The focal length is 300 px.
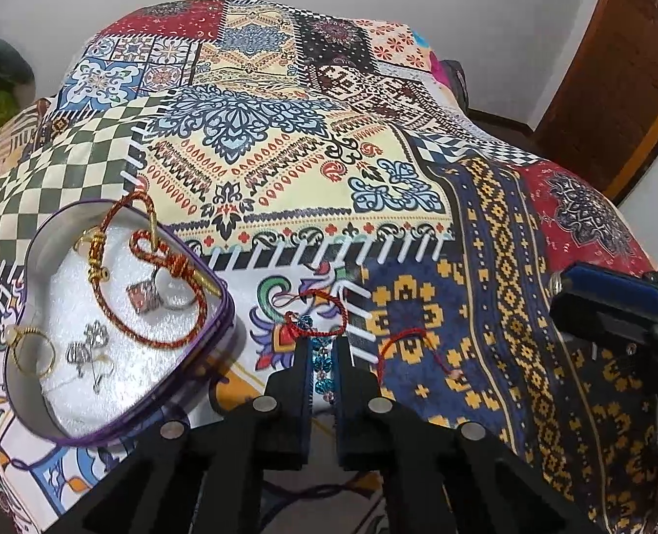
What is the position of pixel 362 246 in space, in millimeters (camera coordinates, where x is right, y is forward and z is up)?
(16, 138, 10)

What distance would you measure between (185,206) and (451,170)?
0.524 feet

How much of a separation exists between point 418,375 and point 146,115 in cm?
22.9

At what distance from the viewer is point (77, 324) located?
3.41 inches

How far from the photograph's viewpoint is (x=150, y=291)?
0.098 meters

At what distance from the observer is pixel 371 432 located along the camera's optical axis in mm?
70

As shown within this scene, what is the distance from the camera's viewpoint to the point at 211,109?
16.4cm

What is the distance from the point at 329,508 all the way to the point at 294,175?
14.9 cm

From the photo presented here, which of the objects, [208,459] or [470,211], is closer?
[208,459]

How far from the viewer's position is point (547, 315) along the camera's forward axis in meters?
0.159

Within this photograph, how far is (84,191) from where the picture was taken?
123mm

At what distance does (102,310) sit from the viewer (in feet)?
0.301

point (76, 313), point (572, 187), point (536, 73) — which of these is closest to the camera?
point (76, 313)

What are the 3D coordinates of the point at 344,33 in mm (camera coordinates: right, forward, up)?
(32, 456, 459)

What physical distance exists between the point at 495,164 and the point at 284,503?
0.812 feet

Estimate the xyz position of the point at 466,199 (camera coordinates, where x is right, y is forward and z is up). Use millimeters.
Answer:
(81, 161, 40)

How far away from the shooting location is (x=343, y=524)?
0.273 feet

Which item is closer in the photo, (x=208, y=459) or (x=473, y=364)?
(x=208, y=459)

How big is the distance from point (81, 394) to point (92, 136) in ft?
0.500

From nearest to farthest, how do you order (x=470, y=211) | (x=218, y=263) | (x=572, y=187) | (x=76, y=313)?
(x=76, y=313) → (x=218, y=263) → (x=470, y=211) → (x=572, y=187)

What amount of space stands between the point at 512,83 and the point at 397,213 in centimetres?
198.5

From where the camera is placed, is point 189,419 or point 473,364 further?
point 473,364

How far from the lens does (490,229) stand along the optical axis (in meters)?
0.162
